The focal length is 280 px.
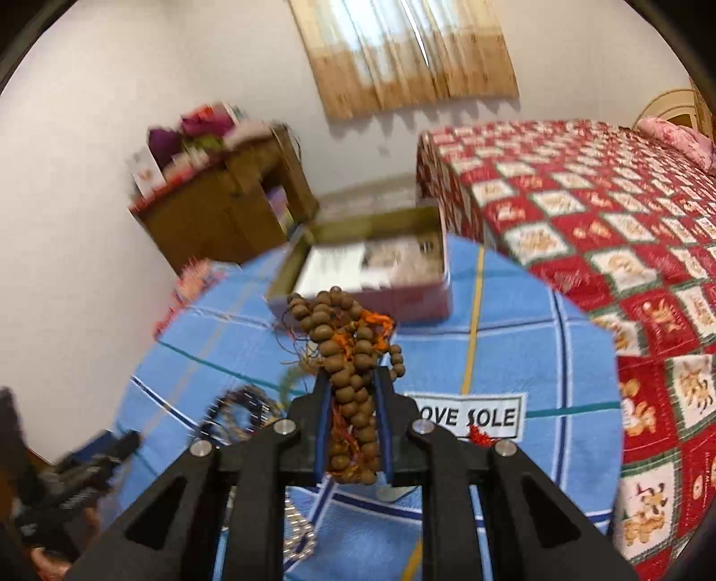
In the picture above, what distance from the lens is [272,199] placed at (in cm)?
149.7

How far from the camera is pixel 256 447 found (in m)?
0.065

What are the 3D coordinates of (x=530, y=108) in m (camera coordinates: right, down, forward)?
(1.437, -1.563, 1.385)

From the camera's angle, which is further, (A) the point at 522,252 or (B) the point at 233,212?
(B) the point at 233,212

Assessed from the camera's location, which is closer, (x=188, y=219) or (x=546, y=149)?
(x=546, y=149)

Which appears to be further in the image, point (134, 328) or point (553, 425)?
point (134, 328)

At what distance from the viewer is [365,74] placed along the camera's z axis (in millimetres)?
1408

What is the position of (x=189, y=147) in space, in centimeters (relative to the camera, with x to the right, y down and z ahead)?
(-84.3, -83.3, 109.3)

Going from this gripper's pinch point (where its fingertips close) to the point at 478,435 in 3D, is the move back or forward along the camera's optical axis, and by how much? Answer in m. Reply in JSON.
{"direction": "forward", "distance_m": 0.028}

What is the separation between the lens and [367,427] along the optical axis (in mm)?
105

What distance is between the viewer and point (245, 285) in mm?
411

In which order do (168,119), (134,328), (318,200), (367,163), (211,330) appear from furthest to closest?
(318,200), (367,163), (168,119), (134,328), (211,330)

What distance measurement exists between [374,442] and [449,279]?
172mm

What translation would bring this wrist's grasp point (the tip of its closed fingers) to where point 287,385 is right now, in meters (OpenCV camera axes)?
(-0.062, 0.042, 0.125)

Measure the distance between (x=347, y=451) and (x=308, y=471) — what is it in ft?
0.146

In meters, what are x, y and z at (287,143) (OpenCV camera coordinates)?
(-0.448, -1.171, 1.702)

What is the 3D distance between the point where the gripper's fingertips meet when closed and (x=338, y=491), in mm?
105

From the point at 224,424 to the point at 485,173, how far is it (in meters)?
0.651

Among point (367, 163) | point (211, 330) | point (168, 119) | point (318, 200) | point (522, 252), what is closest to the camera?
point (522, 252)

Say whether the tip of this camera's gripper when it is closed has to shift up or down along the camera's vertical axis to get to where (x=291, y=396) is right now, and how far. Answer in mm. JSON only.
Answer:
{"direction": "down", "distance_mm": 49}

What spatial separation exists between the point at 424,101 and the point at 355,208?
99.3 centimetres

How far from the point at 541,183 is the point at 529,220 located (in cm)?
15.5

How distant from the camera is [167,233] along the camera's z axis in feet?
3.743

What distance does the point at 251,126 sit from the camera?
4.106 ft

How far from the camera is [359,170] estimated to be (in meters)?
2.005

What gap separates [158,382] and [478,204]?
599 mm

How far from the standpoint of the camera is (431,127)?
1690 millimetres
